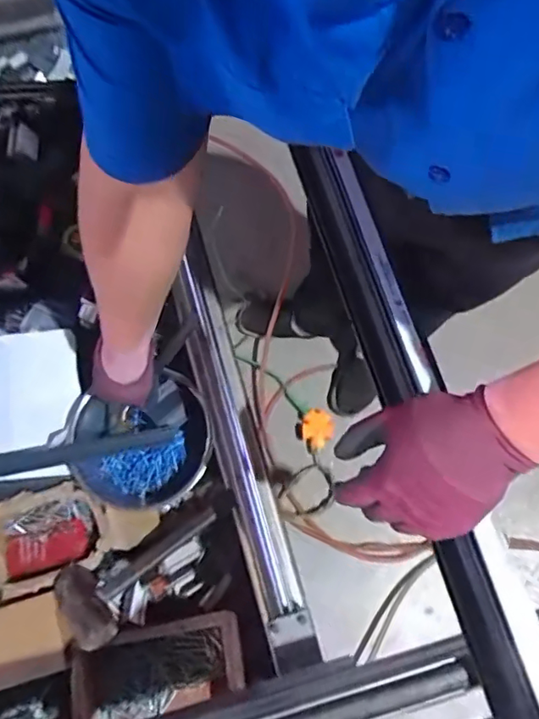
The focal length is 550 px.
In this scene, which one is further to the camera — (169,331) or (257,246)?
(257,246)

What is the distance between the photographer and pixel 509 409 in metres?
0.415

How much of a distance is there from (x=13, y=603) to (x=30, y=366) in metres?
0.506

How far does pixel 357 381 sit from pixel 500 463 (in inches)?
41.38

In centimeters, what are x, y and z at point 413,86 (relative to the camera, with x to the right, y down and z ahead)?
(8.7, -16.4, 32.7)

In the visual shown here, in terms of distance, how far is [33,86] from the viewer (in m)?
1.078

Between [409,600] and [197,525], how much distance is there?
0.806m

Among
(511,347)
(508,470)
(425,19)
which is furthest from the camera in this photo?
(511,347)

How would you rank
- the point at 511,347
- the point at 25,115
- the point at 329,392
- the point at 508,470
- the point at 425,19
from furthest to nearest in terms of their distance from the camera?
the point at 511,347 > the point at 329,392 > the point at 25,115 > the point at 508,470 > the point at 425,19

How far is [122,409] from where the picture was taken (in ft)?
2.860

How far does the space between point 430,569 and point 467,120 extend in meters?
1.303

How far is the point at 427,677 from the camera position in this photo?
0.507 meters

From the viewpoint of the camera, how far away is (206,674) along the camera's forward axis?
75.0cm

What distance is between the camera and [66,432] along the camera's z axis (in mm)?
835

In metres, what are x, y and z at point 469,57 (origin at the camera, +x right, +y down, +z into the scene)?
(0.100, -0.151, 0.273)

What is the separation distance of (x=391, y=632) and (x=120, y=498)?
84.7 centimetres

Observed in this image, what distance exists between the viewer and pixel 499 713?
1.578ft

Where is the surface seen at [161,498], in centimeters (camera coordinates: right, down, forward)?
(-16.9, 21.6, 85.1)

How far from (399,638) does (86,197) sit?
1276mm

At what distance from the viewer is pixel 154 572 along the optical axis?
832 mm

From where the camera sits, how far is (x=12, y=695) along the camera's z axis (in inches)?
31.26

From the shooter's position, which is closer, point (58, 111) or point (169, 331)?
point (169, 331)

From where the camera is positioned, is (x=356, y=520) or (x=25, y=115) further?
(x=356, y=520)
